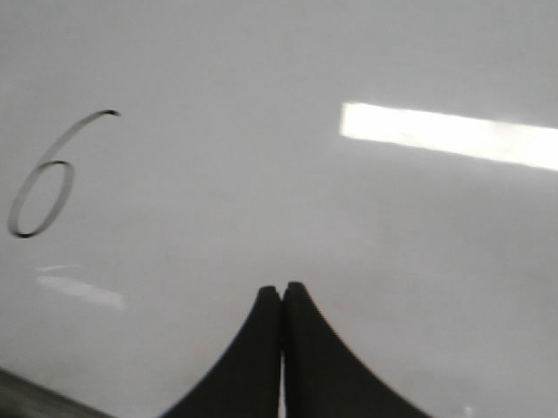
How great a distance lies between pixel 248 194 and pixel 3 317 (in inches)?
6.85

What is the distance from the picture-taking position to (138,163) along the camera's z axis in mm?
290

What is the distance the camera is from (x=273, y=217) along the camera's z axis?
0.256 metres

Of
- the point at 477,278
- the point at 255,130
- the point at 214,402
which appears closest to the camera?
the point at 214,402

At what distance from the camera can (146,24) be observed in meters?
0.328

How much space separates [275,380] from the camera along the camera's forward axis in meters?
0.073

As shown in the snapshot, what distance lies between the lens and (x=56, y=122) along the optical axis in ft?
1.045

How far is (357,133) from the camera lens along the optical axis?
0.850ft

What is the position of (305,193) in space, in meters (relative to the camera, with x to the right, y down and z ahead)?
(0.016, -0.009, 0.256)

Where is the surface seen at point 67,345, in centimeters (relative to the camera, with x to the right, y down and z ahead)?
(-12.6, 8.2, 26.3)

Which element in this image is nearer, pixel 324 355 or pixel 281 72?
pixel 324 355

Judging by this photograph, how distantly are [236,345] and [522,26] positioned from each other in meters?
0.267

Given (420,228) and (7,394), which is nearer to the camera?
(420,228)

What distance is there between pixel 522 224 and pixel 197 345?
0.605 feet

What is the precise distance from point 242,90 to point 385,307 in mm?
165

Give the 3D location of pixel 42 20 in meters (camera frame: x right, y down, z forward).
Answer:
(-0.195, -0.156, 0.359)

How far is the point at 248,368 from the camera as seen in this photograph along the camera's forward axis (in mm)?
76

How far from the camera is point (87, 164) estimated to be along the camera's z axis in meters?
0.300

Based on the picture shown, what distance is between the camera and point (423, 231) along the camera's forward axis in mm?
234

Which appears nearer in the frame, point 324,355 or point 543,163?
point 324,355

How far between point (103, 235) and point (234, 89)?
0.419 feet

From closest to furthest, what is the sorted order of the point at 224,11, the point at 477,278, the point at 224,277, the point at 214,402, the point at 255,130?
the point at 214,402
the point at 477,278
the point at 224,277
the point at 255,130
the point at 224,11

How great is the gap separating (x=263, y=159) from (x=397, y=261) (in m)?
0.101
